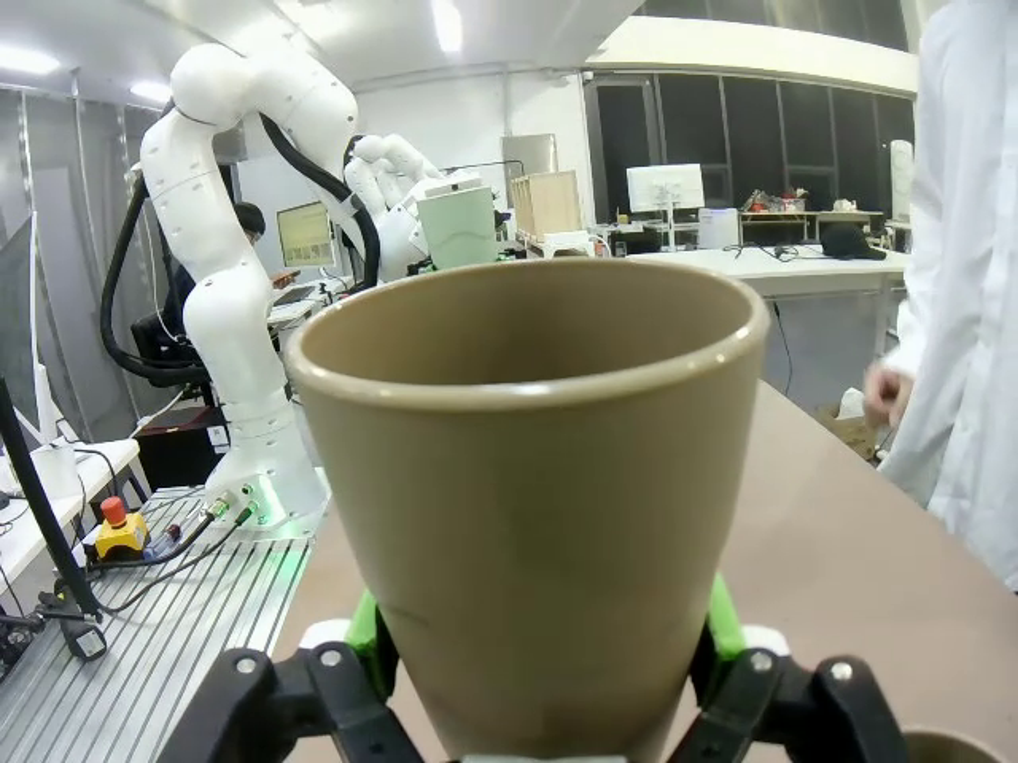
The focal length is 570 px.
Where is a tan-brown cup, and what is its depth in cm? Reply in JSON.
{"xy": [532, 425], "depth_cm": 6.2}
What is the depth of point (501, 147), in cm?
592.0
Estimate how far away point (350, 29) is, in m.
3.743
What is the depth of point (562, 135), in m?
5.970
